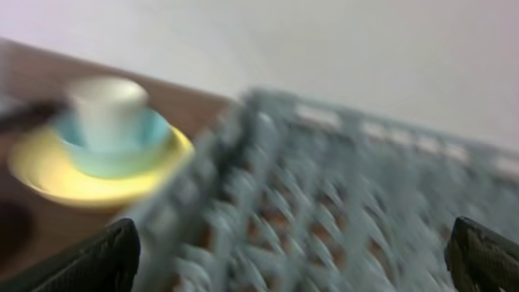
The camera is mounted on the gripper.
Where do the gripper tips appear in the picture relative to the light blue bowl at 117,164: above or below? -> Below.
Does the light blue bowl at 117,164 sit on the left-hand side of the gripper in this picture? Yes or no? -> Yes.
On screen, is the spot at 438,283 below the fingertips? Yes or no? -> Yes.
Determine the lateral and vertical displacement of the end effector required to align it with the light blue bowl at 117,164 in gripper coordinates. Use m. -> Left: 0.187 meters and down: 0.104 meters.
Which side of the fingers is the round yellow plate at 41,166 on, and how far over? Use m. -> Left: 0.278 meters.
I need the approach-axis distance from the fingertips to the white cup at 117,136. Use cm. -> Approximately 25.2 centimeters.
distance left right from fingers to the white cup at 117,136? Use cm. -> Left: 19.8 centimeters.
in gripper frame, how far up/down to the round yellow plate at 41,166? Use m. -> Down: 0.111 meters.
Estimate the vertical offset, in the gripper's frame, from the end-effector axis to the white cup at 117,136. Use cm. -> Down: 8.5 centimeters.
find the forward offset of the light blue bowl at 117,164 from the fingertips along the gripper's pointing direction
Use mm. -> Approximately 222 millimeters.
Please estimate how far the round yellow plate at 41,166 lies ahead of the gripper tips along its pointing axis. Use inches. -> Approximately 9.0 inches.
